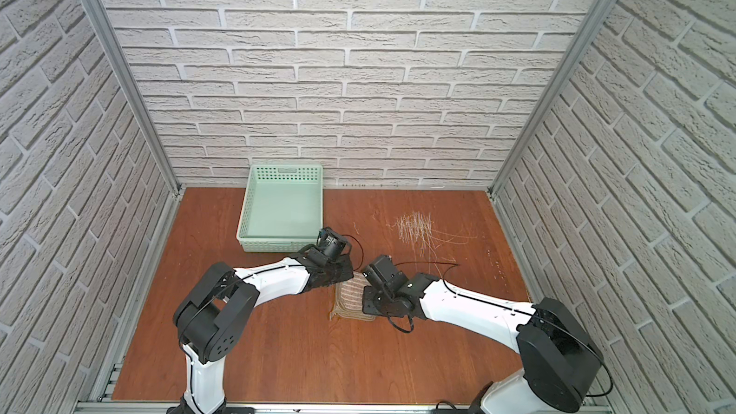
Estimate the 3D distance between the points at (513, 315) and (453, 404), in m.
0.399
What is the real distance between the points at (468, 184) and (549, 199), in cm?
30.9
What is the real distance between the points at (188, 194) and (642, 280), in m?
1.279
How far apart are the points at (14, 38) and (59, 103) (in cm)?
13.6
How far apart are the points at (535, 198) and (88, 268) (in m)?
1.264
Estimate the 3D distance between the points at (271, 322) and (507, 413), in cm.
56.6
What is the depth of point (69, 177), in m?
0.735
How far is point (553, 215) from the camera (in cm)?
97.0
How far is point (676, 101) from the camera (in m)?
0.630
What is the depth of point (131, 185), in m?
0.990
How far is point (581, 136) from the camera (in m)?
0.866
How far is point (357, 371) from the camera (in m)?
0.836
